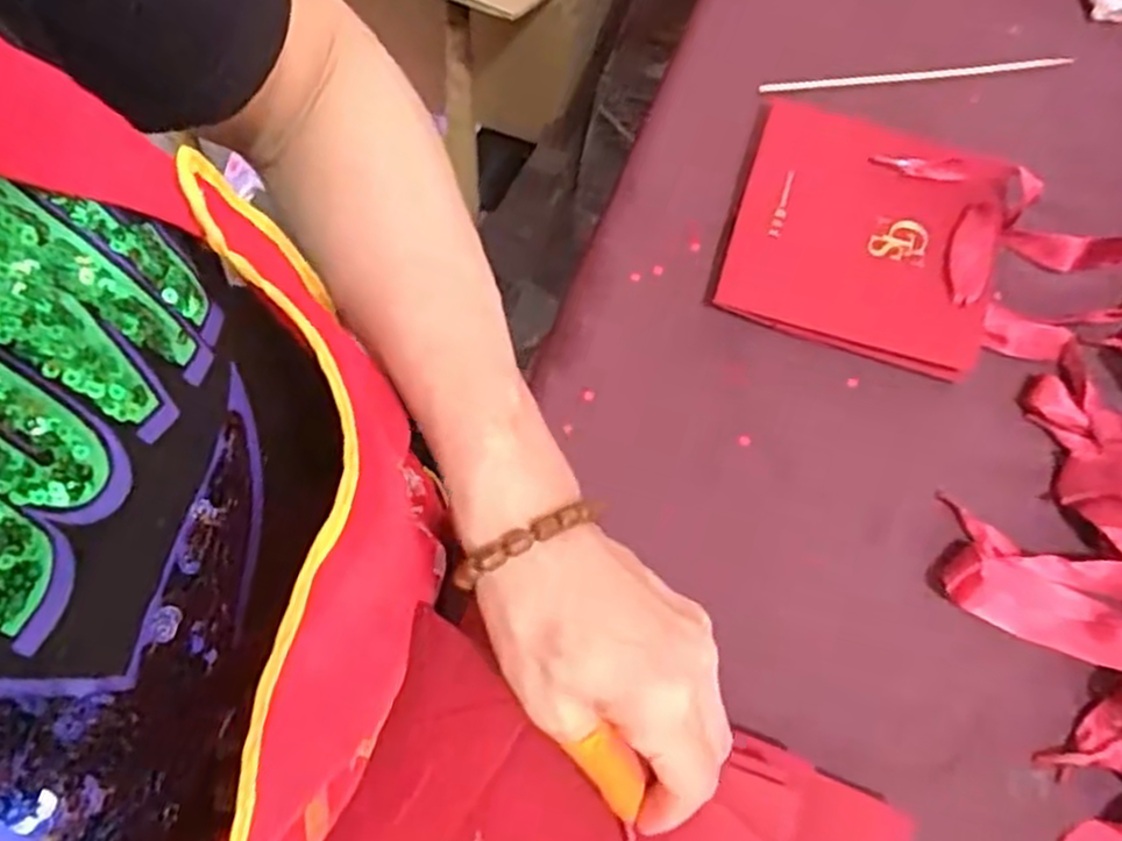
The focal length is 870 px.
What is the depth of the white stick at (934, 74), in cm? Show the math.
Edge pixels: (757, 90), (1073, 63)
Real size: about 19.5 cm
Size in the image = sqrt((1073 - 757)^2 + (90 - 63)^2) = 317 px
Distance = focal length * real size / size in the image = 870 * 19.5 / 317 = 53.5 cm
